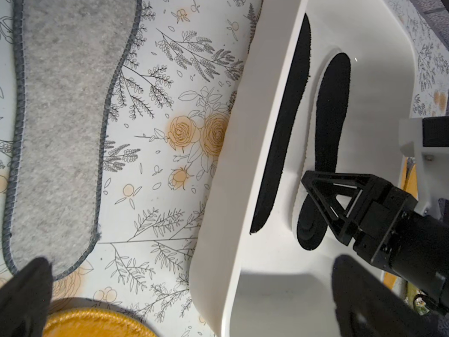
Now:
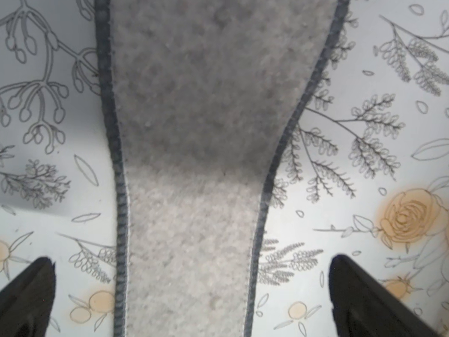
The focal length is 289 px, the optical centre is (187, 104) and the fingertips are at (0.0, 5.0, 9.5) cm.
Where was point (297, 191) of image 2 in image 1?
[124, 112]
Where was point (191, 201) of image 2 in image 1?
[64, 105]
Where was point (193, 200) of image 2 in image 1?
[66, 105]
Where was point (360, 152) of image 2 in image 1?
[154, 93]
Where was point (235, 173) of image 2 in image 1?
[90, 91]
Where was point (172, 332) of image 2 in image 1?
[48, 197]
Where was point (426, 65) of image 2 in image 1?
[178, 54]
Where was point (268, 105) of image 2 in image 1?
[106, 58]
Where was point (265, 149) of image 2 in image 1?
[105, 81]
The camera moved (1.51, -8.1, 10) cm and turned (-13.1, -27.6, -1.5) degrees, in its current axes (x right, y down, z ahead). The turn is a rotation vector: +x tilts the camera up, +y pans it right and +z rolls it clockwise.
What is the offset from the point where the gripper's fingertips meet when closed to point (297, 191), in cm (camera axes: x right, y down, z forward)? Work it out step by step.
Same point in image 1: (124, 112)
Lens distortion: small
Without the rotation = (124, 112) rotated by (13.1, 27.6, 1.5) degrees = (268, 44)
Parallax in y = 44 - 191 = -147 px
Pixels from centre = 44 - 104 = -60 px
Depth = (focal length × move down - pixels from centre × move ahead) / parallax = (289 × (-8.1) - (-60) × 10) / (-147) = (-2340.9 - (-600)) / (-147) = -1740.9 / (-147) = 11.8 cm
Right of the camera ≈ 4.5 cm
Down from the camera ≈ 3.3 cm
From the fingertips = (right, down, depth) - fingertips = (4.5, 3.3, 11.8) - (0.0, 5.0, 9.5) = (4.5, -1.7, 2.3) cm
Between the fingers? no
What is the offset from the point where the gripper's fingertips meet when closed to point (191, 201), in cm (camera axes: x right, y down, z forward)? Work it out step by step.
Same point in image 1: (64, 105)
Lens distortion: small
Without the rotation = (64, 105) rotated by (13.1, 27.6, 1.5) degrees = (210, 38)
Parallax in y = 38 - 201 = -163 px
Pixels from centre = 38 - 104 = -66 px
Depth = (focal length × move down - pixels from centre × move ahead) / parallax = (289 × (-8.1) - (-66) × 10) / (-163) = (-2340.9 - (-660)) / (-163) = -1680.9 / (-163) = 10.3 cm
Right of the camera ≈ 0.1 cm
Down from the camera ≈ 3.2 cm
From the fingertips = (right, down, depth) - fingertips = (0.1, 3.2, 10.3) - (0.0, 5.0, 9.5) = (0.1, -1.8, 0.8) cm
Between the fingers? no
